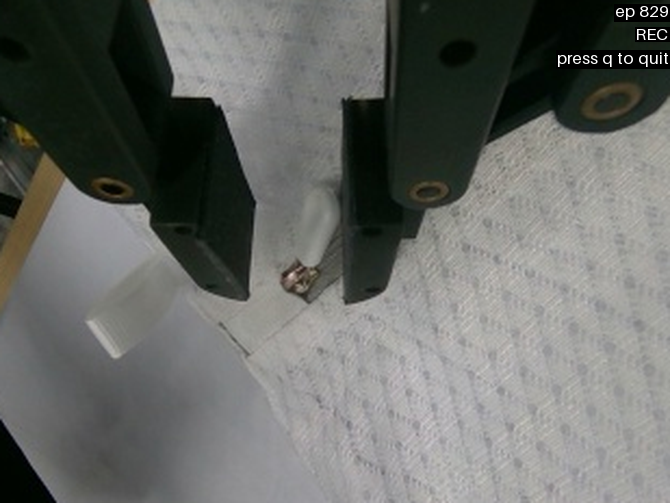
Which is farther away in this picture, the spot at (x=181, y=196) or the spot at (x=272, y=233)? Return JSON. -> {"answer": "spot at (x=272, y=233)"}
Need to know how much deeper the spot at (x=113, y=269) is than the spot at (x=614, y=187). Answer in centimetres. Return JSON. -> {"answer_cm": 7.8}
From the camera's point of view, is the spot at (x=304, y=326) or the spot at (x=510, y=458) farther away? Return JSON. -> {"answer": "spot at (x=304, y=326)"}
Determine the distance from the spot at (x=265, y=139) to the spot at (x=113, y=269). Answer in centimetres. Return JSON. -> {"answer_cm": 8.2}
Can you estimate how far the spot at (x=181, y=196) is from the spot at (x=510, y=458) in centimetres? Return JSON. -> {"answer_cm": 9.7}
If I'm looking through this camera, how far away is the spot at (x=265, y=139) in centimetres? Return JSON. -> {"answer_cm": 12.7}
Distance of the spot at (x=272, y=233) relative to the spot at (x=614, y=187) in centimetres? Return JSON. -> {"answer_cm": 8.3}
